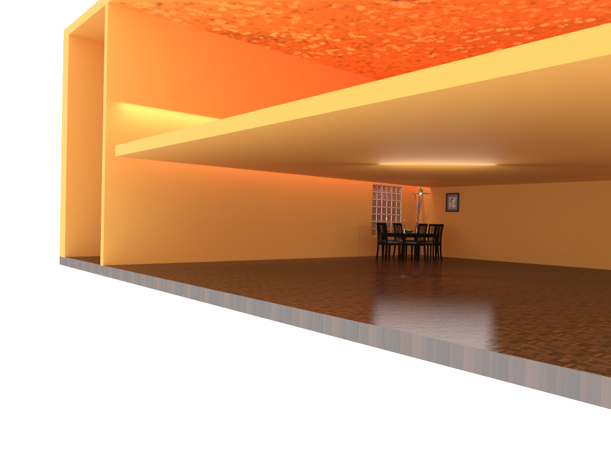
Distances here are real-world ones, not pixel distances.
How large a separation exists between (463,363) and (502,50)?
2.01 metres

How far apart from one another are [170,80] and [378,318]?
651 cm

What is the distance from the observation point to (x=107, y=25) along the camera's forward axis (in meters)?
8.43

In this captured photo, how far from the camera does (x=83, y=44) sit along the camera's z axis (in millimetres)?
10127

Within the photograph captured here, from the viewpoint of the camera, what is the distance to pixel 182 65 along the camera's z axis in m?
9.29

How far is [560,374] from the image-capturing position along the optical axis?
2.99 meters

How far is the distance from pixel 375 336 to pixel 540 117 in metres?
2.32

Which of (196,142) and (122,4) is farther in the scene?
(122,4)

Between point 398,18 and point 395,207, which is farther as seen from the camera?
point 395,207

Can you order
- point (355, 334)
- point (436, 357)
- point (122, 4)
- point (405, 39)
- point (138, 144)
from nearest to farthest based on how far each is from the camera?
point (436, 357) → point (355, 334) → point (138, 144) → point (122, 4) → point (405, 39)

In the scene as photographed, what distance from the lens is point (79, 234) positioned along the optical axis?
10181mm

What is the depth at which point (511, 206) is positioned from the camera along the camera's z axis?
11682 millimetres

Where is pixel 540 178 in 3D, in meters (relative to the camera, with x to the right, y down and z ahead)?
(4.49, -0.96, 10.11)

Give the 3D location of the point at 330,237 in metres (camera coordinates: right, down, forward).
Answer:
(0.55, 0.19, 11.71)

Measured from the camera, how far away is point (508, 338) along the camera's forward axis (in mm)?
3711

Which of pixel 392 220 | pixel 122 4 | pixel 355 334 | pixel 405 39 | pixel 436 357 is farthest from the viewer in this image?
pixel 392 220

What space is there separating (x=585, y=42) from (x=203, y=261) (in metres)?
7.73

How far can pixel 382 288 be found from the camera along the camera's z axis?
6335mm

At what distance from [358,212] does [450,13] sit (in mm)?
4987

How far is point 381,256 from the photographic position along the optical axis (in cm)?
1267

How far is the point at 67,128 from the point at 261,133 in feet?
19.6

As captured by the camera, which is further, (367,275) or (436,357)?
(367,275)

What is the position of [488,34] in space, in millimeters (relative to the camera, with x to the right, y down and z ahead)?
(3272, -3463, 9435)
